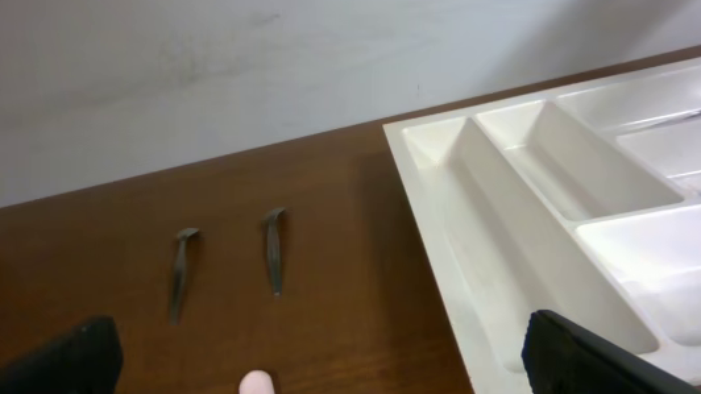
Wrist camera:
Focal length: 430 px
[request] Looking at this photo, what's the depth of the spot at column 108, row 178? Reply in plain English.
[reply] That's 63 cm.
[request] Need to know if the spot at column 631, row 339 is further from the camera than the spot at column 621, row 123.
[reply] no
[request] What's the depth of the spot at column 65, row 283 in this frame? Reply in plain English.
[reply] Depth: 43 cm.
[request] Please estimate how far the spot at column 556, row 48 lies from the spot at column 575, row 258. Reply in plain English.
[reply] Around 44 cm.
[request] How much is the distance from the spot at column 631, row 339 to the spot at column 397, row 53? Reply in plain English.
[reply] That's roughly 46 cm.
[request] Which has the larger distance to the camera, the spot at column 575, row 258 or the spot at column 397, row 53? Reply in plain English.
[reply] The spot at column 397, row 53, I'd say.
[request] How far back from the lens is the spot at column 556, row 48? Reply in plain English.
[reply] 61 cm or so.
